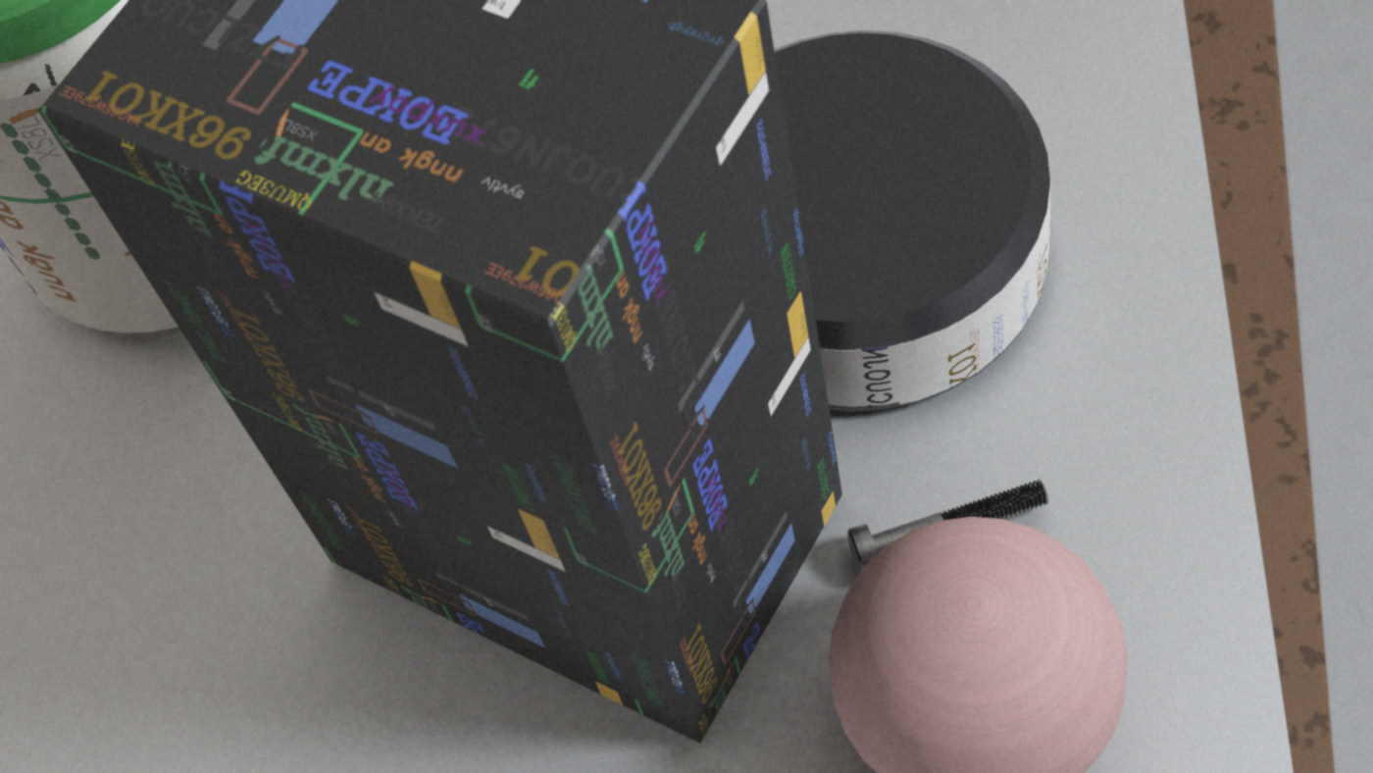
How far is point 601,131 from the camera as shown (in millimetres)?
307

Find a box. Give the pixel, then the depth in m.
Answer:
(493, 303), 0.295 m

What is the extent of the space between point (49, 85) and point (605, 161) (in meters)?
0.166

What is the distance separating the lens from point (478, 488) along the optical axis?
0.367 metres

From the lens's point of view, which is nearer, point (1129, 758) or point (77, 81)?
point (77, 81)

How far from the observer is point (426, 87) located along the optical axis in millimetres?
315

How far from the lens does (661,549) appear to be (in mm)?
366

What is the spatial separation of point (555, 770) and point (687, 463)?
101mm

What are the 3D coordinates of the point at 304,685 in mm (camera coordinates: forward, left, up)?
(451, 82, -64)

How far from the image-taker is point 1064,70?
50.6cm

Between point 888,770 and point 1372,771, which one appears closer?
point 888,770

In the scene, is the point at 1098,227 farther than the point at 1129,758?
Yes

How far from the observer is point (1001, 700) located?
37.4cm

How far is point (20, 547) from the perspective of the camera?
478mm

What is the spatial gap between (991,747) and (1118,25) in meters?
0.209

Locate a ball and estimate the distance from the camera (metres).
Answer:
(978,654), 0.375 metres

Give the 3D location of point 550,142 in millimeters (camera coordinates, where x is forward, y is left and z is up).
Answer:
(307, 20, 36)

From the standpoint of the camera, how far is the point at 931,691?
14.84 inches

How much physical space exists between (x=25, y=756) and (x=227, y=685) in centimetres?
4.6
